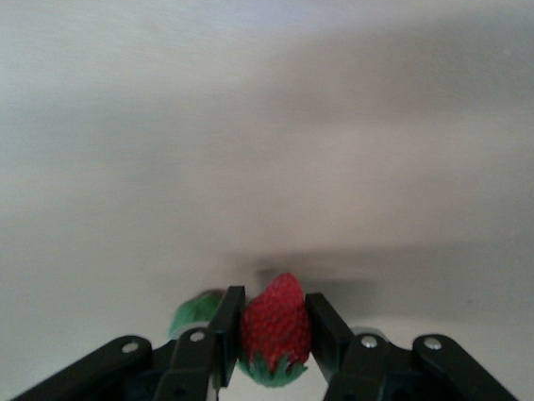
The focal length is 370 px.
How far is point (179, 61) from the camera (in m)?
0.137
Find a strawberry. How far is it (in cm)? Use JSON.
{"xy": [275, 325], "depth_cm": 12.9}
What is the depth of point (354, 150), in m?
0.139
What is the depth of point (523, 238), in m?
0.141
